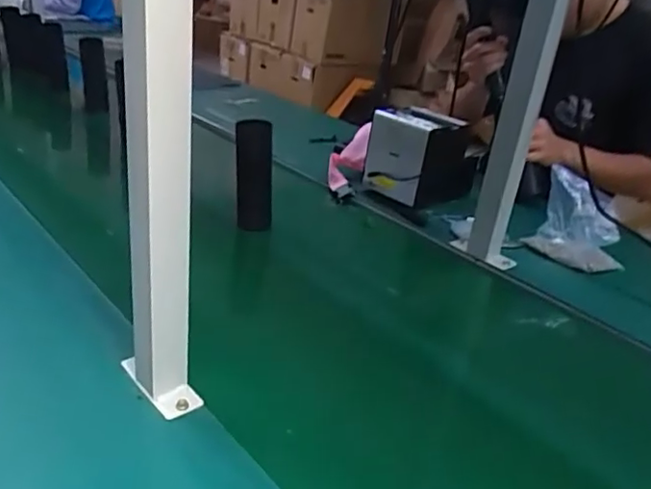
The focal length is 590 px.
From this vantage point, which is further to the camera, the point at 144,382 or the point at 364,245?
the point at 364,245

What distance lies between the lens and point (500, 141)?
0.864 meters

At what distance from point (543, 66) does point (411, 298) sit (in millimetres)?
449

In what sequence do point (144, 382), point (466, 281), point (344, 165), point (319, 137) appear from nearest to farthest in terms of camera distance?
point (144, 382) → point (466, 281) → point (344, 165) → point (319, 137)

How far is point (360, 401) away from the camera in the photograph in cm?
115.1

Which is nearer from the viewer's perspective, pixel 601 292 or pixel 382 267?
pixel 601 292

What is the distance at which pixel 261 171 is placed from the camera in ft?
3.017

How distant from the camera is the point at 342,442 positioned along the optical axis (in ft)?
3.739

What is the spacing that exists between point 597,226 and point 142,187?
693mm

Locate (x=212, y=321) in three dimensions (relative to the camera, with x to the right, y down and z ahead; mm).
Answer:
(-325, 221, 1667)

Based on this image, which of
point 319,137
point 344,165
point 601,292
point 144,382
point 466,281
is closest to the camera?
point 144,382

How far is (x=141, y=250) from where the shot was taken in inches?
20.05

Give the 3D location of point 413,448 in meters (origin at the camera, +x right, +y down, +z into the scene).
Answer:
(0.164, 0.377, 1.099)

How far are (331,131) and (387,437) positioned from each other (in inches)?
28.20

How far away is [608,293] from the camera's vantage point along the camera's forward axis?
0.885 m

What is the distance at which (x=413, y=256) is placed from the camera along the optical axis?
1.032 m

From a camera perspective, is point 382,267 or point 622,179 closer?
point 382,267

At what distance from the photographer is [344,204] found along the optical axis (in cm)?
109.6

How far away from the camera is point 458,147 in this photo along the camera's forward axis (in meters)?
1.057

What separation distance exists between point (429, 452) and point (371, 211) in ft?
1.498

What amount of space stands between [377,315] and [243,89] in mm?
984

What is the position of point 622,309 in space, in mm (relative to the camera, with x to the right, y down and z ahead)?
(419, 92, 852)

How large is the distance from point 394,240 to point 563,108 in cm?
48.3
